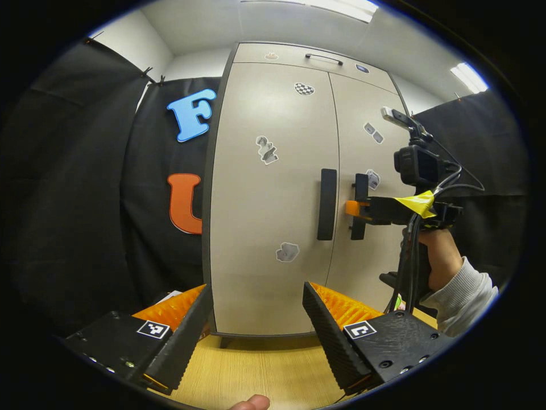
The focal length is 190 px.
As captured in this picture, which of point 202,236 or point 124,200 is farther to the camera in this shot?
point 124,200

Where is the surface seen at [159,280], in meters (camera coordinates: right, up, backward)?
(-0.528, -0.401, -0.662)

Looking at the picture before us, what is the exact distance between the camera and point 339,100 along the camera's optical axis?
332 mm

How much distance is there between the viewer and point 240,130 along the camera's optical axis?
31.2 centimetres

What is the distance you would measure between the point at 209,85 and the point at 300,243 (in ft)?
3.123

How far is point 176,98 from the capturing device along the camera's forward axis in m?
0.679

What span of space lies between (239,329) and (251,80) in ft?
2.156

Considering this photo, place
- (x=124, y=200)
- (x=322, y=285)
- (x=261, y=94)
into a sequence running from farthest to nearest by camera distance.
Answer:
(x=124, y=200) > (x=322, y=285) > (x=261, y=94)

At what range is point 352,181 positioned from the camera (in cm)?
34.4

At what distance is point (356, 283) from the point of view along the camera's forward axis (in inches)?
14.09

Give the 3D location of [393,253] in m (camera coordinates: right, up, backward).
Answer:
(0.298, -0.133, -0.363)

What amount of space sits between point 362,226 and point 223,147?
30.8 cm

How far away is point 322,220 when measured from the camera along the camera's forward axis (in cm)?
31.1

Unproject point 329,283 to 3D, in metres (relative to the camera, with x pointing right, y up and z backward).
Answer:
(0.125, -0.194, -0.351)

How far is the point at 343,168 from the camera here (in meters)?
0.340

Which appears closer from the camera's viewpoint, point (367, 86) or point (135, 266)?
point (367, 86)

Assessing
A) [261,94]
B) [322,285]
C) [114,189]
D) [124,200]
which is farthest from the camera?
[124,200]

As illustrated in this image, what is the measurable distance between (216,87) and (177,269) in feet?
3.373

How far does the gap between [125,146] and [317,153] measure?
792mm

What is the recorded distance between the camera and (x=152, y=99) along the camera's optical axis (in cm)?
63.1

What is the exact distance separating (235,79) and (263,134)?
0.176 m

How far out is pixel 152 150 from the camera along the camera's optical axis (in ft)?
2.140

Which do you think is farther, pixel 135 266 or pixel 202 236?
pixel 135 266
